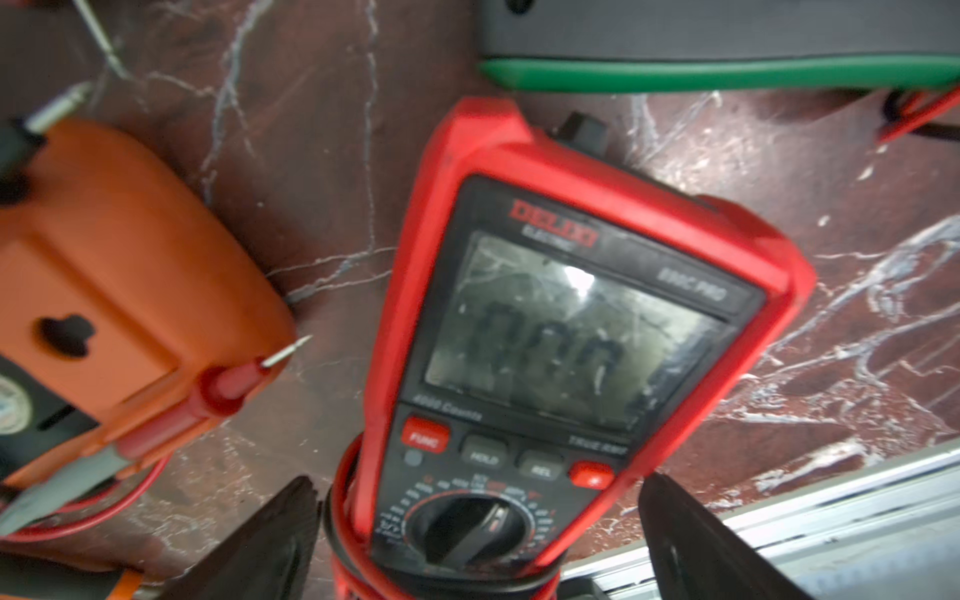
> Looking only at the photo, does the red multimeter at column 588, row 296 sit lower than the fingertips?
no
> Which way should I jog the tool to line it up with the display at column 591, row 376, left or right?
right
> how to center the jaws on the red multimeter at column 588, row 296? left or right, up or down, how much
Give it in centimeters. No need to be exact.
right: 2 cm, up: 6 cm
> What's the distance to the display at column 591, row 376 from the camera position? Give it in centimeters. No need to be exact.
roughly 7 cm
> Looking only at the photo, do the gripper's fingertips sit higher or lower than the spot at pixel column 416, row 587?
higher
